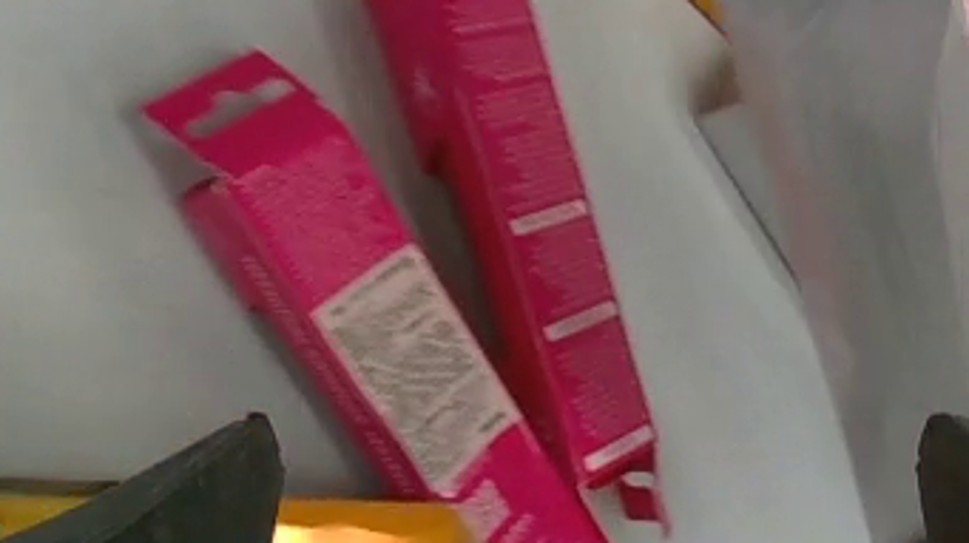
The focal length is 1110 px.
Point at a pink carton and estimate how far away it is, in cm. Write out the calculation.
Position in the image: (291, 206)
Edges: (338, 408), (463, 324)
Size in the image = sqrt((463 - 338)^2 + (408 - 324)^2) = 151 px
Actual size ≈ 3.8 cm
Depth = focal length * actual size / size in the image = 1110 * 3.8 / 151 = 27.9 cm
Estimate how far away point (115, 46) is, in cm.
27.0
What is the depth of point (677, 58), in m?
0.40
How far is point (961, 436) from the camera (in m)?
0.13
